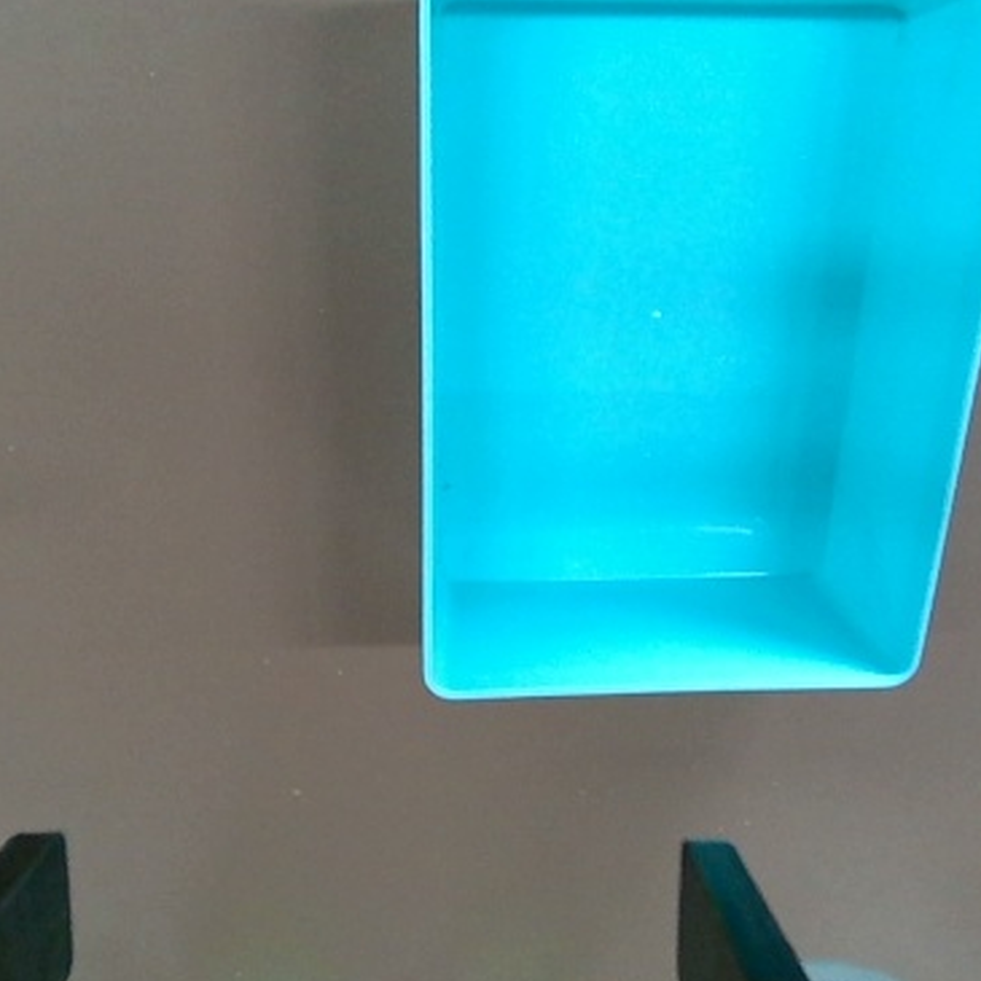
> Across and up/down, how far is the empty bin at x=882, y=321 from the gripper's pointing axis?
Right: 229 mm and up: 100 mm.
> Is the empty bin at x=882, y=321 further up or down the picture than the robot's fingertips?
Up.
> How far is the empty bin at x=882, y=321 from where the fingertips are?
Approximately 442 mm.
